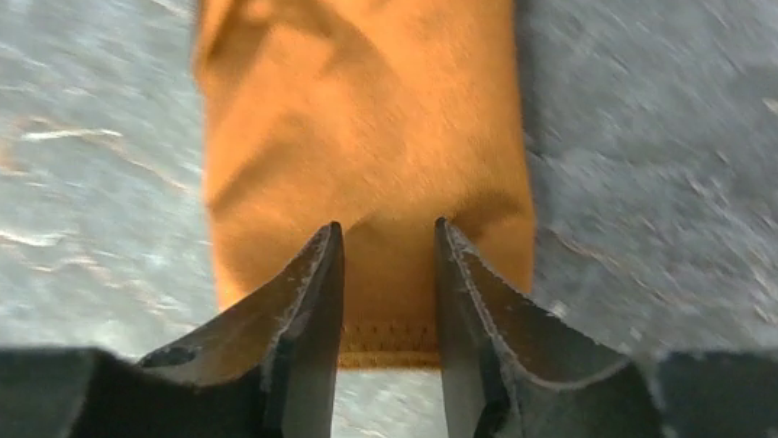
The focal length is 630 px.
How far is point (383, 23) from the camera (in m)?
0.159
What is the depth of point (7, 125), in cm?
20.1
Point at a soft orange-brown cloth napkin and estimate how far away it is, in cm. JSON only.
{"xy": [358, 74], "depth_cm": 16.2}
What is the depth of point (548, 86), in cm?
16.4
